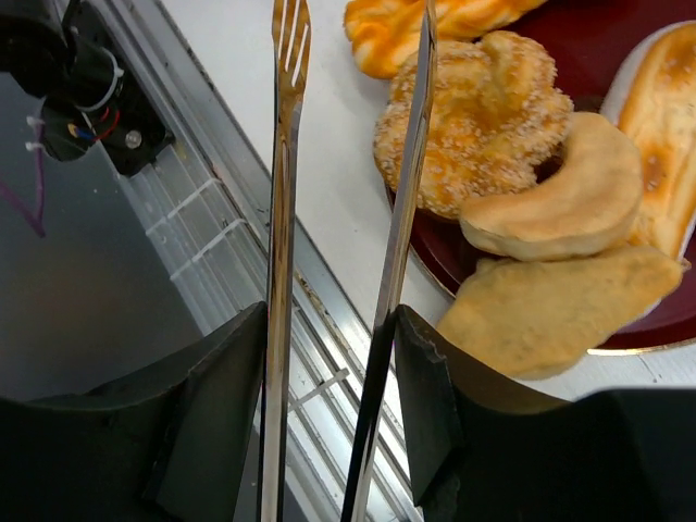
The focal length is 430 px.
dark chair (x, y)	No dark chair in this image.
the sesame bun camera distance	11.2 inches.
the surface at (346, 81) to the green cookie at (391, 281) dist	Not visible.
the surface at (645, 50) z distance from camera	10.7 inches.
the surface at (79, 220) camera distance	17.7 inches.
